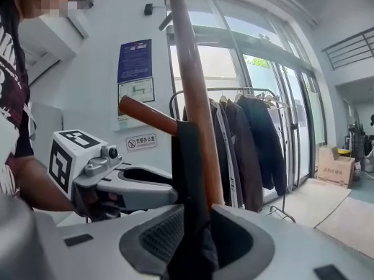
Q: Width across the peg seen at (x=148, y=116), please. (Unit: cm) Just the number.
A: 1.7
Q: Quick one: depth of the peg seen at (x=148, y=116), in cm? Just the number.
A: 9.8
